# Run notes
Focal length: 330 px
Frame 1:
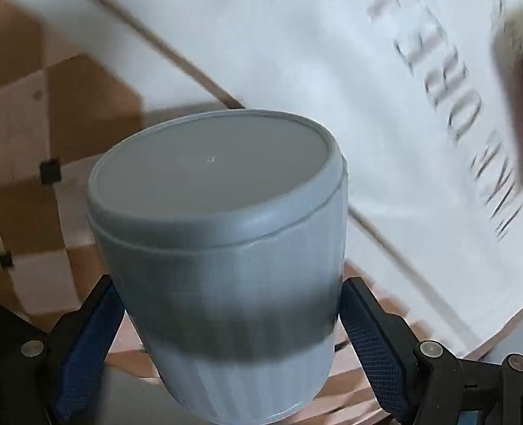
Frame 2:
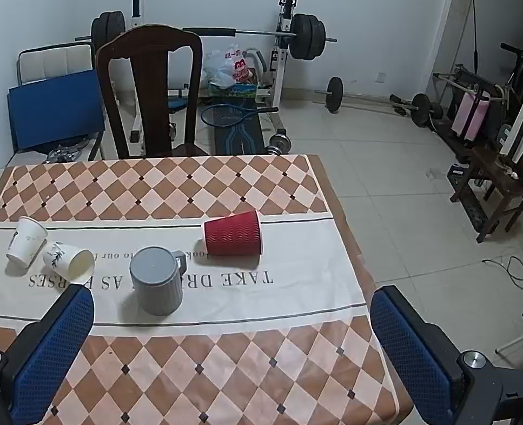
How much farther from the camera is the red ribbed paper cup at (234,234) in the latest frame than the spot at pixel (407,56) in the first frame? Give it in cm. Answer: 41.6
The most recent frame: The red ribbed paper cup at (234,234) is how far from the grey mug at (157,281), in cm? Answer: 17.1
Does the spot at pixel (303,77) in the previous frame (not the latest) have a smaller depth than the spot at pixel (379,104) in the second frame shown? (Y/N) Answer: Y
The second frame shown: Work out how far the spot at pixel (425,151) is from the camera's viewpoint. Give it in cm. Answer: 235.7
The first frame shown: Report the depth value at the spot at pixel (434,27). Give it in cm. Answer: 15.9
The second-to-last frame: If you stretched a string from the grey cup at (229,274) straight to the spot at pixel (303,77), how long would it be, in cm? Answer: 12.7
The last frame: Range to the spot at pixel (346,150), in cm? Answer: 218.7
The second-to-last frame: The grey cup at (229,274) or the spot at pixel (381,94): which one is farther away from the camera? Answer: spot at pixel (381,94)
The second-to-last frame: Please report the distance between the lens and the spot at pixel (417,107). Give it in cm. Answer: 18.6
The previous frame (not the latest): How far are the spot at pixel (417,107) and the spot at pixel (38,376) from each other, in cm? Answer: 22.4
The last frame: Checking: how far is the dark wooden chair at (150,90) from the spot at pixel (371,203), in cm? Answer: 131.3
